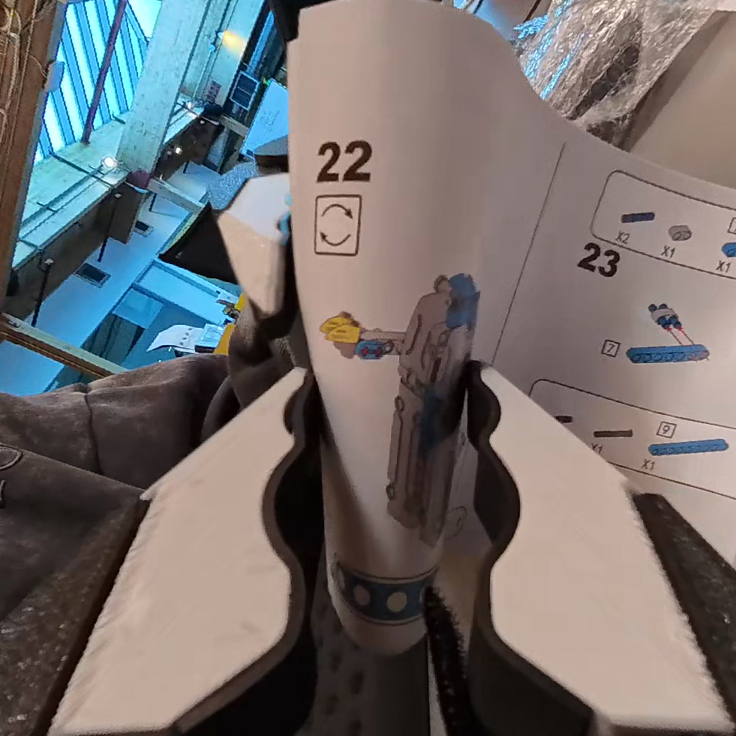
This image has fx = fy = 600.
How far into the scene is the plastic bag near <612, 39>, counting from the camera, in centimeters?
30.6

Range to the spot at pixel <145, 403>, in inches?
17.7

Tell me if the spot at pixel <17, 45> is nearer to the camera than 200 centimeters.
No

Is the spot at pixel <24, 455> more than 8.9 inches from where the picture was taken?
Yes

